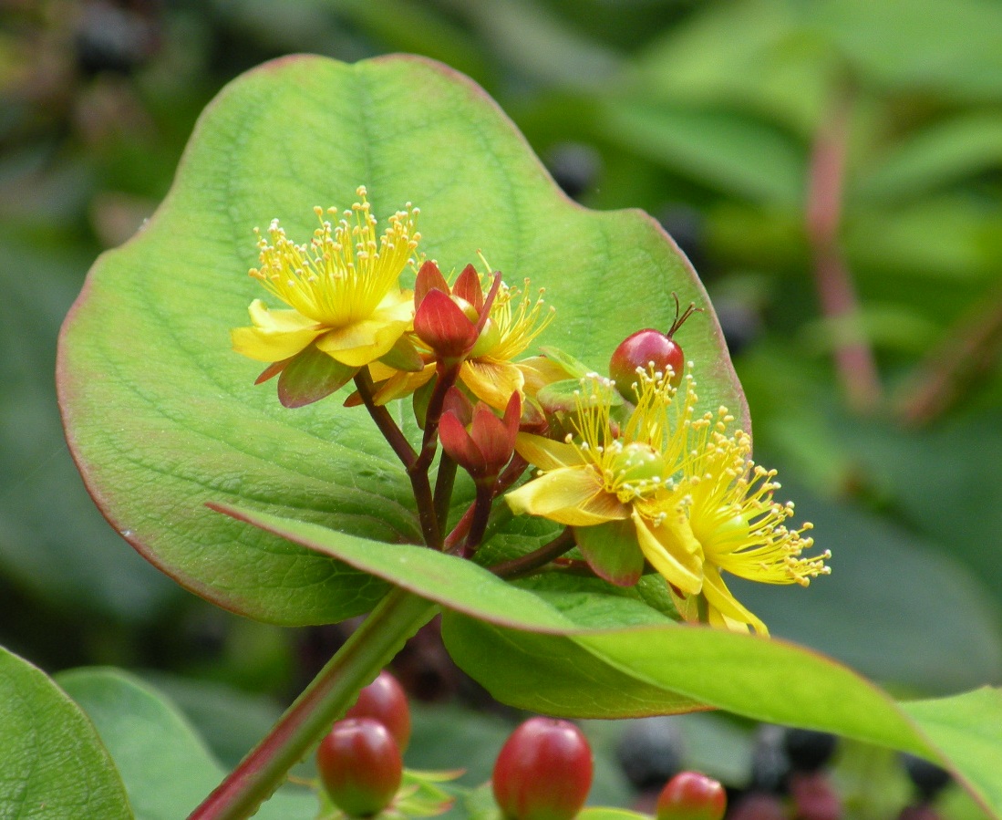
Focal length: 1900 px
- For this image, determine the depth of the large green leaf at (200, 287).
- roughly 21 centimetres
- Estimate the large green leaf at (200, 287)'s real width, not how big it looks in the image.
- roughly 6 centimetres
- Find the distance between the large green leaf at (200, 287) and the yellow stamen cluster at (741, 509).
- roughly 6 centimetres
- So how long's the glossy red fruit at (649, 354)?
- roughly 1 centimetre
